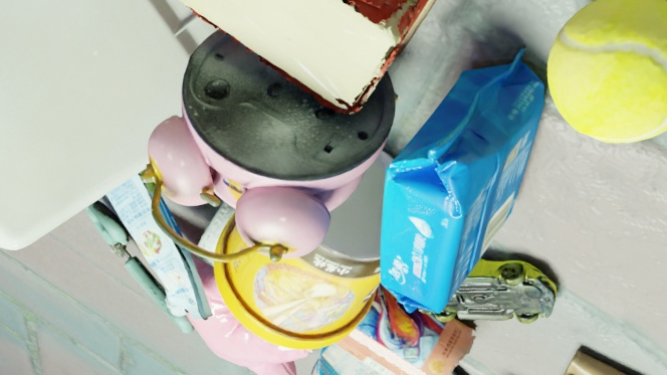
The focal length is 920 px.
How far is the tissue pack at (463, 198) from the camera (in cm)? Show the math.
Opposite edges: (528, 65), (383, 287)
Actual size parallel to the image plane ≈ 14.7 cm
Size in the image = √((528 − 383)² + (287 − 65)²) = 265 px
Depth = focal length × actual size / size in the image = 920 × 14.7 / 265 = 51.0 cm
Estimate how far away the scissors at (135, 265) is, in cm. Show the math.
Opposite edges: (91, 204), (186, 333)
Actual size parallel to the image plane ≈ 15.2 cm
Size in the image = √((186 − 91)² + (333 − 204)²) = 160 px
Depth = focal length × actual size / size in the image = 920 × 15.2 / 160 = 87.4 cm
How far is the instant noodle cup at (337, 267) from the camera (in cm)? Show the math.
Opposite edges: (212, 275), (390, 158)
Actual size parallel to the image plane ≈ 14.2 cm
Size in the image = √((390 − 212)² + (275 − 158)²) = 213 px
Depth = focal length × actual size / size in the image = 920 × 14.2 / 213 = 61.3 cm
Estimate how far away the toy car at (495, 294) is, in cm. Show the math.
Opposite edges: (433, 316), (557, 287)
Actual size parallel to the image plane ≈ 8.7 cm
Size in the image = √((557 − 433)² + (316 − 287)²) = 127 px
Depth = focal length × actual size / size in the image = 920 × 8.7 / 127 = 63.0 cm
